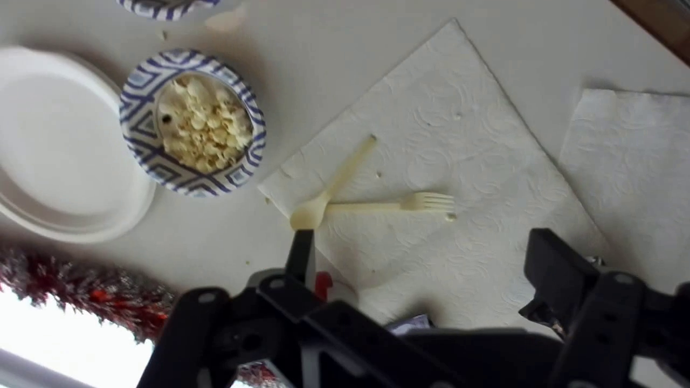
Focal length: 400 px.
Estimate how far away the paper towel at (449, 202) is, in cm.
47.9
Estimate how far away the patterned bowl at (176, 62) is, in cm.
39.5
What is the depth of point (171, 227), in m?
0.494
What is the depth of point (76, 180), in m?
0.475
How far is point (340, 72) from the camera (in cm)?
41.7
